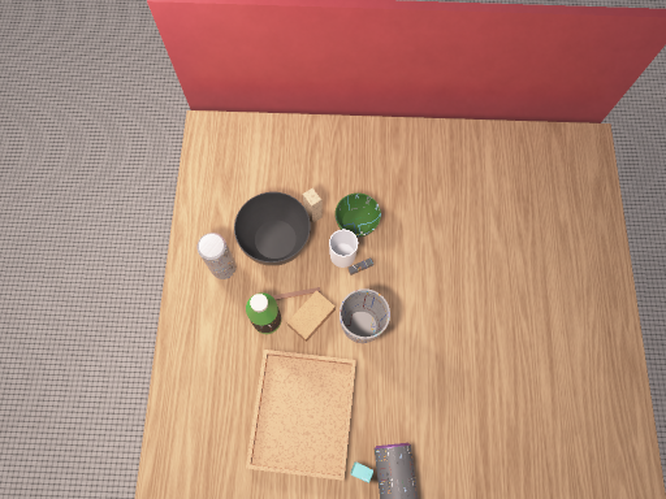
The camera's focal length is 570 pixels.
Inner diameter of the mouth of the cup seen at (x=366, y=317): 85 mm
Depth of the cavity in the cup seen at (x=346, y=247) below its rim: 72 mm
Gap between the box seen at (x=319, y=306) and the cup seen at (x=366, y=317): 23 mm
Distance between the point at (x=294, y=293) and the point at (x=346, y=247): 143 mm
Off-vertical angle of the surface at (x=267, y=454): 90°
